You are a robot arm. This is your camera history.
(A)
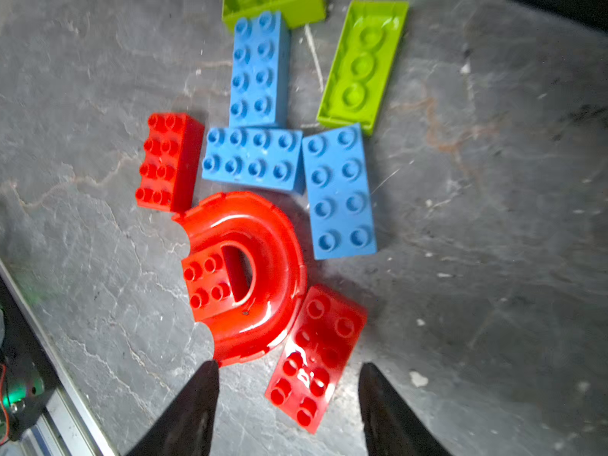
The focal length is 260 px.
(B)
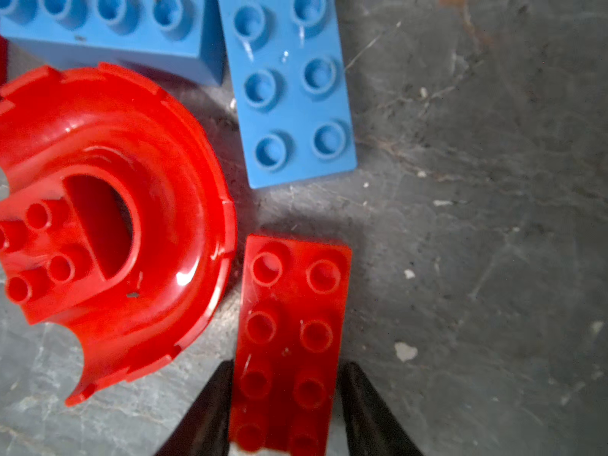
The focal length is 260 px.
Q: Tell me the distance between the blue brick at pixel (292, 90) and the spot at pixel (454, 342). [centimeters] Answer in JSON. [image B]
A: {"estimate_cm": 9.8}
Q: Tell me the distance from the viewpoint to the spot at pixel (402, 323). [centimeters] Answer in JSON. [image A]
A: {"estimate_cm": 13.9}
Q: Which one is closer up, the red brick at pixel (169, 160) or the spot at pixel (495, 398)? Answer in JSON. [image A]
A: {"estimate": "spot at pixel (495, 398)"}
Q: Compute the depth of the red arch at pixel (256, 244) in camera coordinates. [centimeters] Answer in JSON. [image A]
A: {"estimate_cm": 15.2}
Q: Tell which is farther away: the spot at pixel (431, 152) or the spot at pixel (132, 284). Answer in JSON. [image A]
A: {"estimate": "spot at pixel (132, 284)"}
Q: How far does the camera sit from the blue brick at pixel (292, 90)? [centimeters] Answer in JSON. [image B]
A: {"estimate_cm": 7.1}
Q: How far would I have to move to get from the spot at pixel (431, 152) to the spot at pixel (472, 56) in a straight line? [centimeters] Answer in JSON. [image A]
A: {"estimate_cm": 5.0}
